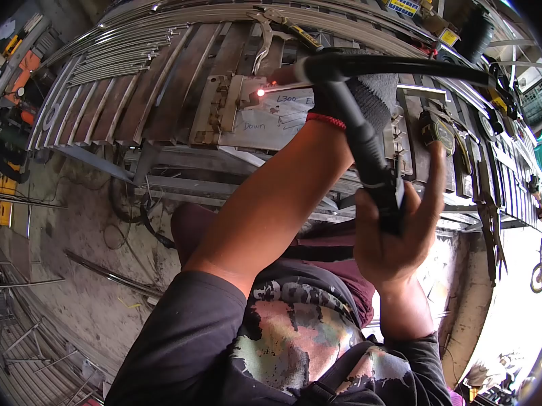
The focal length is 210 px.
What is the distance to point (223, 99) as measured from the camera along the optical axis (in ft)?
0.95

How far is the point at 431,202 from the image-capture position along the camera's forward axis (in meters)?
0.13

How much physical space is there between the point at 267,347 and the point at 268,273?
20.4 centimetres

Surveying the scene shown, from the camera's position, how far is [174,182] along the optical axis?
111.5 centimetres

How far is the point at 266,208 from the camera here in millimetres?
214

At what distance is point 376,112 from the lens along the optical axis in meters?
0.17

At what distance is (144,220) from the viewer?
3.108ft

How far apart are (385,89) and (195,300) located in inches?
12.22

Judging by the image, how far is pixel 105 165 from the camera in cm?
81.5

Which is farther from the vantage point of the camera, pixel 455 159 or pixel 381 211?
pixel 455 159

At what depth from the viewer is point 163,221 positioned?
1.12 metres

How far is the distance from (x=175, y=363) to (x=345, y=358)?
0.20 meters

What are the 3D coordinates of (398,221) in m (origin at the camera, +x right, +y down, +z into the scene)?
(0.132, 0.018, 0.186)

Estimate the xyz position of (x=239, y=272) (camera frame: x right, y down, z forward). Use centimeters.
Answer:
(-4.0, 8.9, 25.4)

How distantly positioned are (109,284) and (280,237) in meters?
1.49

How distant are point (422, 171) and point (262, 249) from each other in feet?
1.03

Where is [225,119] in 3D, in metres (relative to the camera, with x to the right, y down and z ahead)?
(-0.065, -0.121, 0.280)

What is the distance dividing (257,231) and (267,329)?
14.2cm

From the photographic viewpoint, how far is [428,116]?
28.2 centimetres
